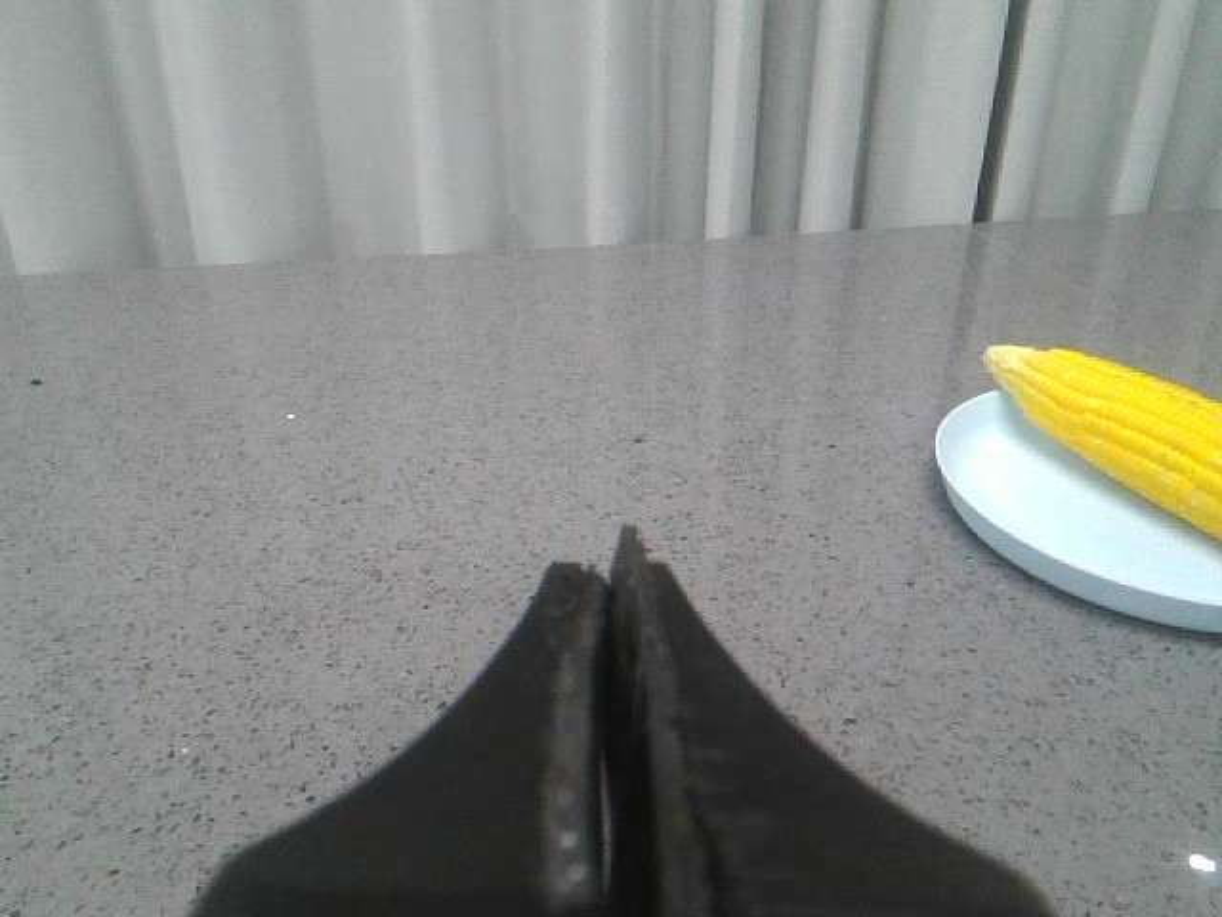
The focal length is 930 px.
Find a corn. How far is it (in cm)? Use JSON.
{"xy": [1129, 430], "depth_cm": 40.6}
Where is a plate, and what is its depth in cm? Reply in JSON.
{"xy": [1070, 526], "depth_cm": 40.2}
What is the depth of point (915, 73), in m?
0.78
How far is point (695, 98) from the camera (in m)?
0.76
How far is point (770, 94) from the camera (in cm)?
77.2
